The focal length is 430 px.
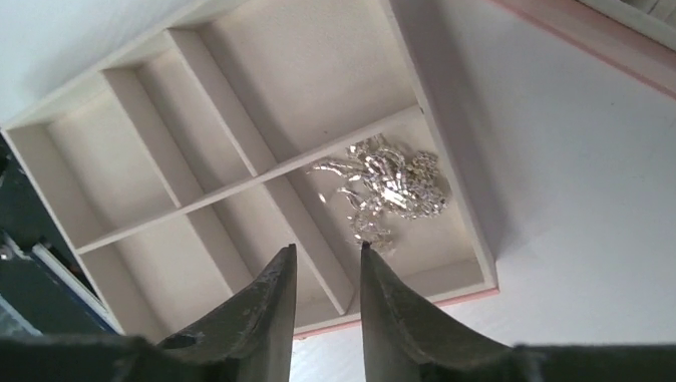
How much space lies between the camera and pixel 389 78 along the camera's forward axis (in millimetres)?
198

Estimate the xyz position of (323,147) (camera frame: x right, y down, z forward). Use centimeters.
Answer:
(-0.7, -1.9, 19.8)

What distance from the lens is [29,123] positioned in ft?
0.80

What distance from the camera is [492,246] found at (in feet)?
0.70

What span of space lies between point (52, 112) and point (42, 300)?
0.15m

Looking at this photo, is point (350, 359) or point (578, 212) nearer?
point (578, 212)

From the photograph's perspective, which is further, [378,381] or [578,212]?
[578,212]

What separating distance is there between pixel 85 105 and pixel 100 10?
0.174 feet

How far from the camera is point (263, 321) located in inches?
3.28

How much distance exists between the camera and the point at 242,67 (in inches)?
8.47

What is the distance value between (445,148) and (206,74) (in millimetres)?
116

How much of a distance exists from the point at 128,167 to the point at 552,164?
226 mm

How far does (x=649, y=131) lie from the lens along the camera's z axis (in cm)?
18.1

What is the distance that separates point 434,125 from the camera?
0.18 meters

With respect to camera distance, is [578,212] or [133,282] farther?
[133,282]

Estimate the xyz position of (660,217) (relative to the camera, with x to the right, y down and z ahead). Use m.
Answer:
(0.141, 0.012, 0.189)

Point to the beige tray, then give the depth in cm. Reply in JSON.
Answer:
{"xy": [325, 57], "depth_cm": 20.3}

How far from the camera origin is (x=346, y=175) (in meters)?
0.22
